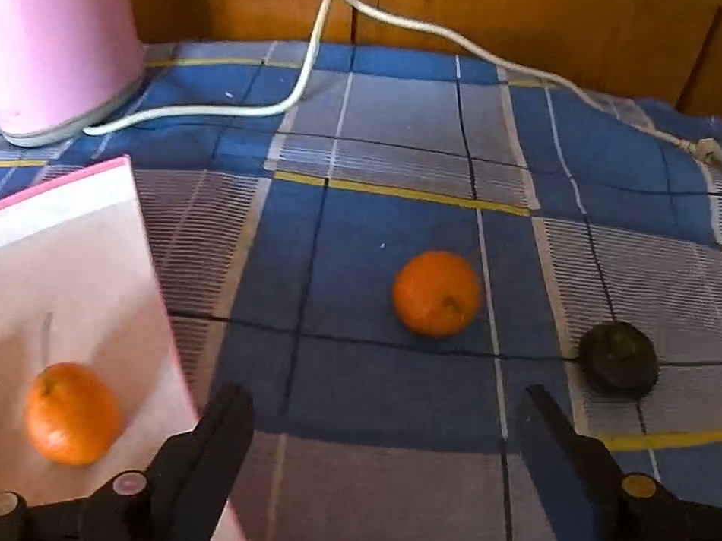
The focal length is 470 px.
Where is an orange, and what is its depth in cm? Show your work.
Pixel: (438, 296)
Opposite edges: (406, 325), (468, 263)
Span in pixels = √((468 − 406)² + (325 − 263)²) = 88 px
True span ≈ 4.0 cm
Distance = focal length × true span ÷ span in pixels = 470 × 4.0 ÷ 88 = 21.4 cm
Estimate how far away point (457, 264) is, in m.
0.212
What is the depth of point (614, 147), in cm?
34.3
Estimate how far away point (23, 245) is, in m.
0.222
